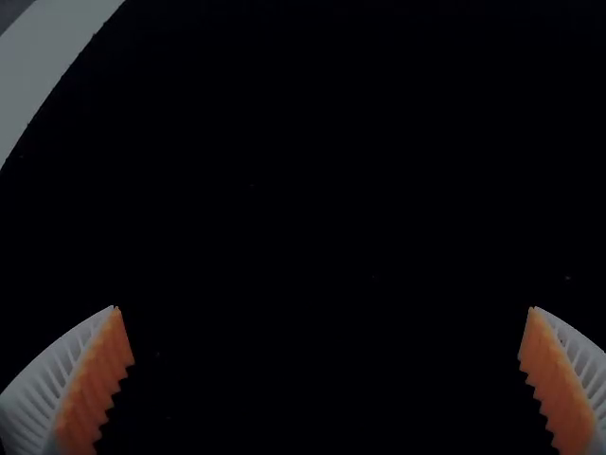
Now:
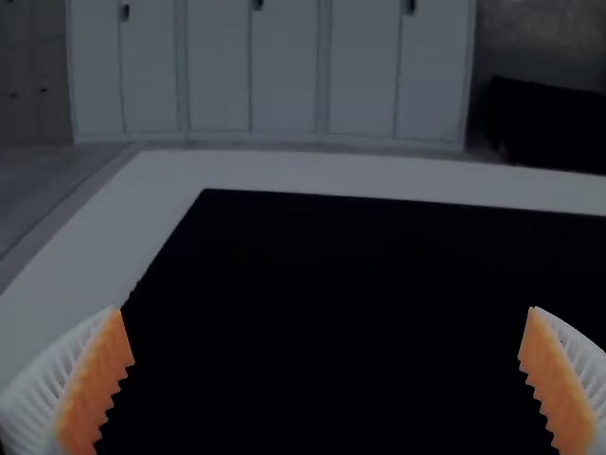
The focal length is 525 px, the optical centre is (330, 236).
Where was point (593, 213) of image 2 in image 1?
out of view
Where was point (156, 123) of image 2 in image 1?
out of view
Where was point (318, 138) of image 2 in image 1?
out of view
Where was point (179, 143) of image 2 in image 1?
out of view
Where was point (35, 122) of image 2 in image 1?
out of view
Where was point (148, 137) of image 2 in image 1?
out of view
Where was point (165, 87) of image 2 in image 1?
out of view
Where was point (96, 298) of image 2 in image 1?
[53, 58]
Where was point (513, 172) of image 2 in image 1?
out of view
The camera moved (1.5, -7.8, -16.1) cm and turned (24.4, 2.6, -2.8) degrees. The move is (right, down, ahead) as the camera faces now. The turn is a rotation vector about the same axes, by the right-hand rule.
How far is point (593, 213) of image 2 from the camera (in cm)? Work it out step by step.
Same point in image 1: out of view, so can't triangulate
Estimated depth ≈ 85.3 cm
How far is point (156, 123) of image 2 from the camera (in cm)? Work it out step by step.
Same point in image 1: out of view, so can't triangulate
Estimated depth ≈ 369.6 cm
